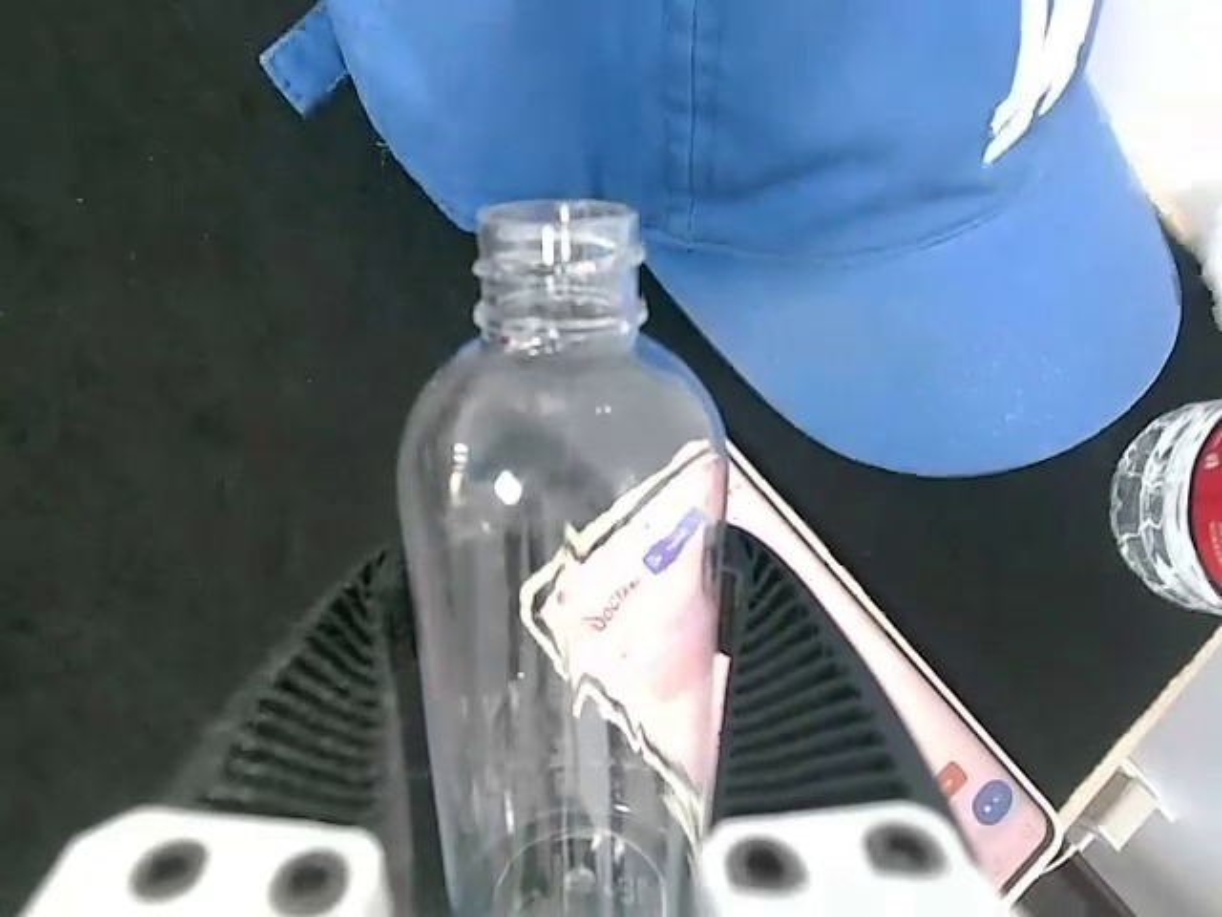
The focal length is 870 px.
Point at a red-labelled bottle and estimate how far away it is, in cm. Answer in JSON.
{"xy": [1180, 509], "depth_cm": 23.3}
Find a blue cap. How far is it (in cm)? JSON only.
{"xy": [764, 213], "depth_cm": 20.2}
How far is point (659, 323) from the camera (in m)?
0.24
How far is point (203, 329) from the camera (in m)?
0.22
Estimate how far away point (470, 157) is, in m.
0.21
